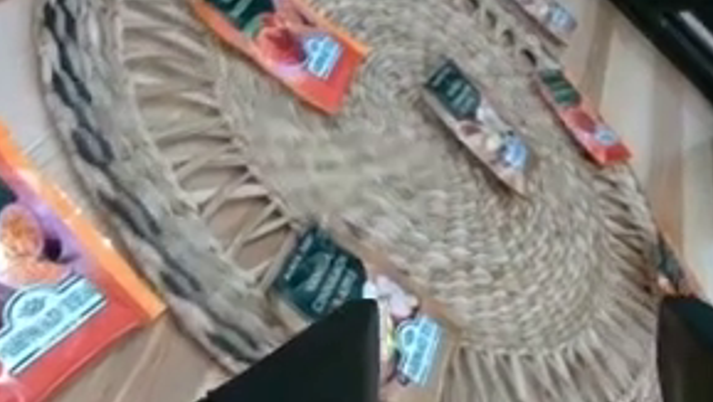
How far apart are the spot at pixel (479, 361) and the spot at pixel (8, 250) in real space, point to point? A rough figure will do.
The vector from the spot at pixel (479, 361) to the spot at pixel (8, 250) has a length of 177 mm.
Could you work out the distance between the spot at pixel (435, 35) and the spot at pixel (462, 331)? A rough figure will do.
Measured in 3D, the distance from the spot at pixel (435, 35) to the spot at pixel (462, 331) is 194 mm.
Which of these two is further from the camera: the spot at pixel (376, 344), the spot at pixel (462, 331)?
Given the spot at pixel (376, 344) and the spot at pixel (462, 331), the farther one from the lens is the spot at pixel (462, 331).
